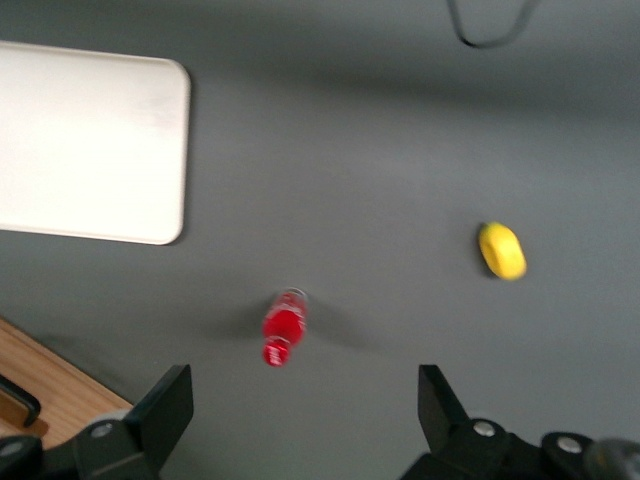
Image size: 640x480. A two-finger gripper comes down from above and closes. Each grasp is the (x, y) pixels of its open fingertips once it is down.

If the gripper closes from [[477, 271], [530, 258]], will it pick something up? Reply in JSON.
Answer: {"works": true}

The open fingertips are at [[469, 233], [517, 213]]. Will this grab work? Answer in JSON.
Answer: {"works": false, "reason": "slips"}

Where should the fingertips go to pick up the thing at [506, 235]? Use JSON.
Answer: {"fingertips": [[483, 272], [516, 233]]}

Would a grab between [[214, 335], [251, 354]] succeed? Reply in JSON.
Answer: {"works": false, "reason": "misses"}

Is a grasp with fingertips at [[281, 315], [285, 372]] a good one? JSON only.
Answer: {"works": true}

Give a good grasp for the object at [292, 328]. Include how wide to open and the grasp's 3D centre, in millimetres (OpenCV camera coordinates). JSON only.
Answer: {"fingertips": [[260, 332], [296, 354]], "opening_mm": 49, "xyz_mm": [-53, 121, 449]}

